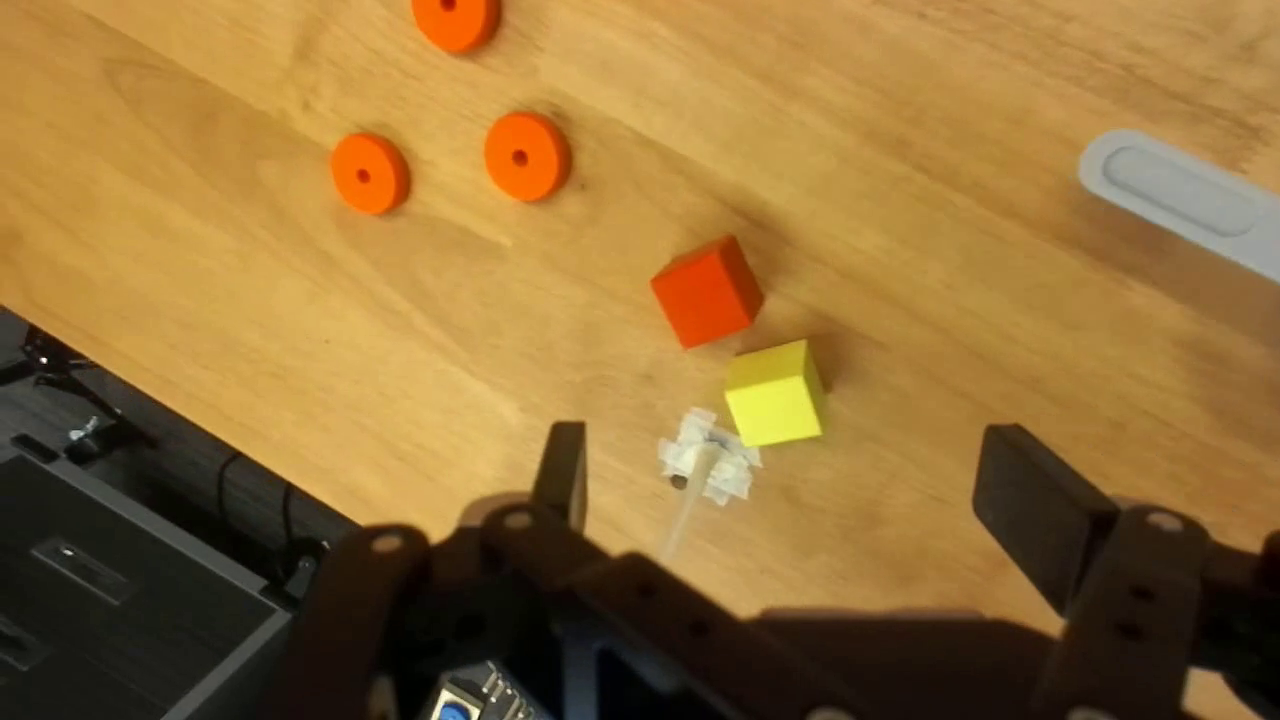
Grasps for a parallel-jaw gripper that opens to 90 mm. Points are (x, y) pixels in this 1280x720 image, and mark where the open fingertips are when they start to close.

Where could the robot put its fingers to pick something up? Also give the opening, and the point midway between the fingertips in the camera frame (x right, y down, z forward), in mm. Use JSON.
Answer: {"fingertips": [[507, 87], [554, 219]], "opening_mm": 58, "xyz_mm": [-48, -90, 317]}

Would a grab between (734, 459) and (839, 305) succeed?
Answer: Yes

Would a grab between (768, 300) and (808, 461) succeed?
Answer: No

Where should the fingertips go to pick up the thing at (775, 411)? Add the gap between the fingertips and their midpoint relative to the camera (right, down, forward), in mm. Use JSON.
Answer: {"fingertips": [[720, 399], [844, 370]], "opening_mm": 57, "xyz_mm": [59, 9, 318]}

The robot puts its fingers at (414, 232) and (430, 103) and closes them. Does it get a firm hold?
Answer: No

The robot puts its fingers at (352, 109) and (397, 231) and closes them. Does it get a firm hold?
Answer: Yes

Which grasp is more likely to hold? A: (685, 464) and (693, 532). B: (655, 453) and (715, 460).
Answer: A

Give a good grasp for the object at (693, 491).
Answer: [[662, 492], [720, 494]]

